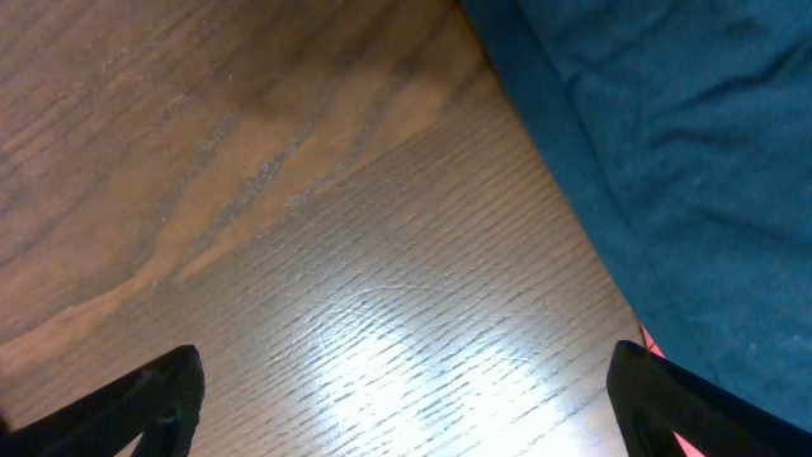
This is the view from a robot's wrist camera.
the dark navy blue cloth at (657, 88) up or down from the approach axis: Up.
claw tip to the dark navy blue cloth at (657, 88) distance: 15 cm.
